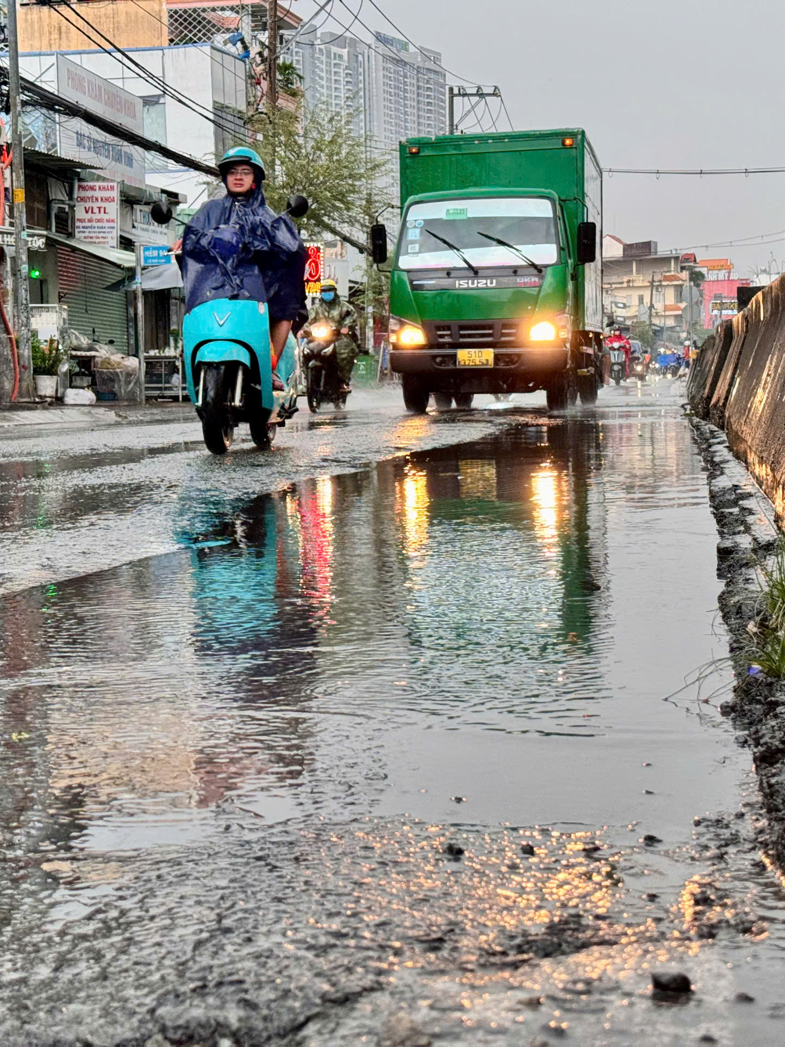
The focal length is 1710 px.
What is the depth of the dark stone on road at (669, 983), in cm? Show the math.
Opposite edges: (652, 983), (691, 983)
Physical size: about 4.3 cm
Apparent size = 691 - 652 = 39 px
Depth = focal length * physical size / apparent size = 1710 * 4.3 / 39 = 188.5 cm
